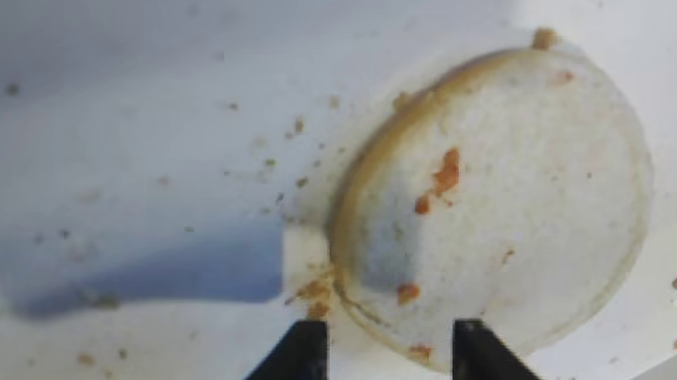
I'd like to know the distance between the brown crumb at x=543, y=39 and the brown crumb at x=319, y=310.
~85 millimeters

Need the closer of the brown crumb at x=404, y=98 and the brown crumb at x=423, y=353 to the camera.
the brown crumb at x=404, y=98

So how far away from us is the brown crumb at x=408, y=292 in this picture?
~150 millimeters

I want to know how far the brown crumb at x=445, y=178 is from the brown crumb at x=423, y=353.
~50 millimeters

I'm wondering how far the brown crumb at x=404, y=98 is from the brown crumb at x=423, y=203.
~24 millimeters

